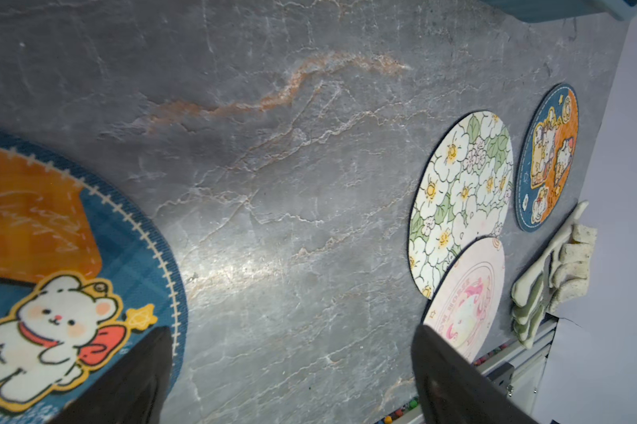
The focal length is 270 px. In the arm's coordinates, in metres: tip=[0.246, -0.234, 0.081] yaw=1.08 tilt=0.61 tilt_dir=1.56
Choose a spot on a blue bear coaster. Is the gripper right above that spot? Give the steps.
Blue bear coaster: at (22, 284)
Where the gripper would land: (221, 266)
Offset right in the picture ≈ -0.080 m
Offset up in the picture ≈ 0.013 m (measured parallel to the ground, though from here the point appears below the landing spot)
Picture right, in the arm's axes = (cos(yaw), sin(yaw)) = (cos(1.08), sin(1.08)) = (0.471, 0.882)
Picture up, in the arm's axes = (-sin(yaw), cos(yaw)) = (-0.882, 0.471)
Move = offset right × picture right + offset up × picture up = -0.080 × (0.471, 0.882) + 0.013 × (-0.882, 0.471) = (-0.049, -0.064) m
Target = tip + move = (0.246, -0.234) + (-0.049, -0.064) = (0.197, -0.298) m
Distance to move = √((-0.049)² + (-0.064)²) = 0.081 m
Lined up (within 0.02 m)? 0.081 ≥ 0.02, so no
